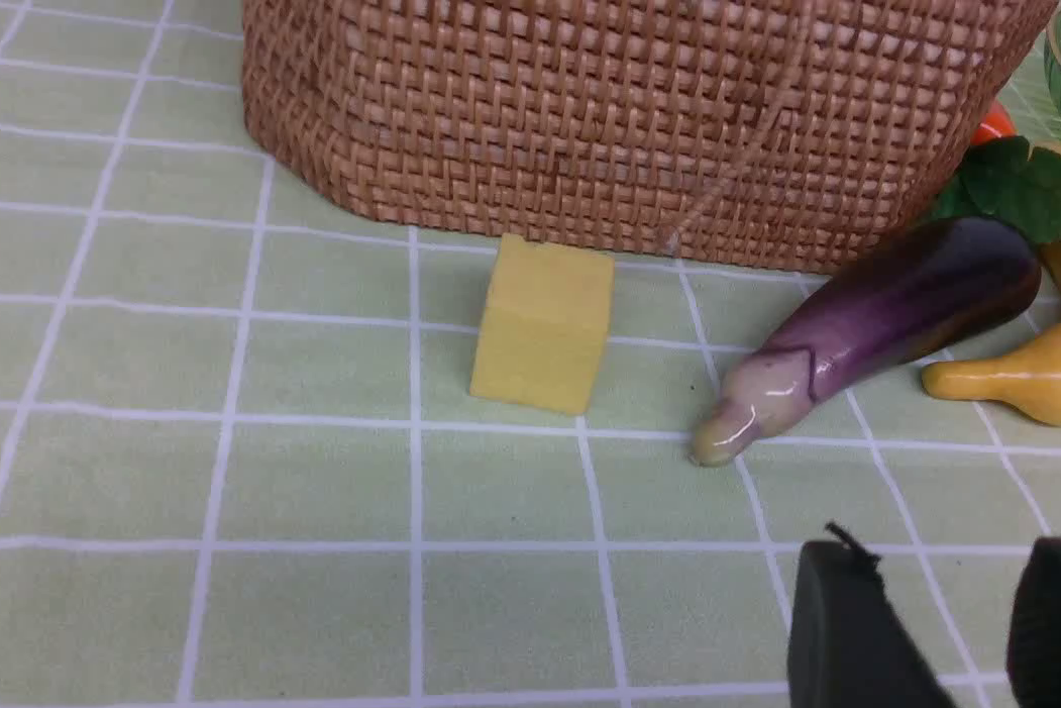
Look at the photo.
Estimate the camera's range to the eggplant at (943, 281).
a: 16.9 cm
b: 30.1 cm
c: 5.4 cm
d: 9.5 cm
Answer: b: 30.1 cm
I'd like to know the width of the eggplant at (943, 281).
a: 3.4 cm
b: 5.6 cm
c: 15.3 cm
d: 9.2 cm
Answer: a: 3.4 cm
